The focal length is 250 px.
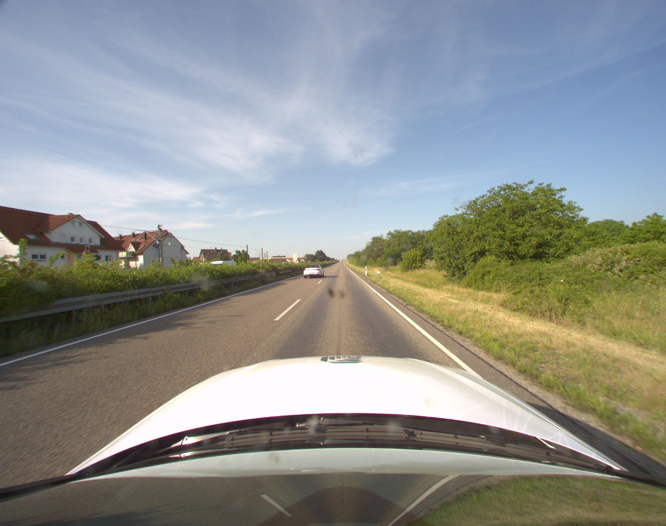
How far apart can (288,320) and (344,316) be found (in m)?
1.55

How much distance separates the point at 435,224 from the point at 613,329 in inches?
2350

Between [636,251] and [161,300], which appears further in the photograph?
[636,251]

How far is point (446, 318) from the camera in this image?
641 cm

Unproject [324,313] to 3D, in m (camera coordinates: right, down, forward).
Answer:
(-0.40, 1.57, 7.63)

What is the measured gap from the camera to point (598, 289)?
1173 cm

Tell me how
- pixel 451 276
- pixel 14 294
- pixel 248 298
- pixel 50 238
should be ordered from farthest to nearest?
pixel 50 238, pixel 451 276, pixel 248 298, pixel 14 294

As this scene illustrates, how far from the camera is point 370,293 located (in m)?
12.2

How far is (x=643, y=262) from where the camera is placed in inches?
553

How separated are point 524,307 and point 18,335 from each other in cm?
1394

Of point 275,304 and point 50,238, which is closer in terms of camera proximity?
point 275,304

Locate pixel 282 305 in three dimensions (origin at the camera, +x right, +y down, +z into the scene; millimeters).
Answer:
(-2016, 1599, 9141)

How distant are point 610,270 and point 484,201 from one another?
56.7 ft

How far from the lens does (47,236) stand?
35687 mm

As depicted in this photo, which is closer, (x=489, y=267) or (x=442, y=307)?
(x=442, y=307)

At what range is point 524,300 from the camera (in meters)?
9.07

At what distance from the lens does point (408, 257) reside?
4088 centimetres

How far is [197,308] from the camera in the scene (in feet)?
29.3

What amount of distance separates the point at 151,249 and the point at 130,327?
64.0m

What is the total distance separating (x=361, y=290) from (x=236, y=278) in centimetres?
786

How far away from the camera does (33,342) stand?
4986 millimetres

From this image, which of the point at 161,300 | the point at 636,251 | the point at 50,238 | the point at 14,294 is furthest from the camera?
the point at 50,238

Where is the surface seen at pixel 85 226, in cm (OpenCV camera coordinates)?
(-4111, -569, 4061)
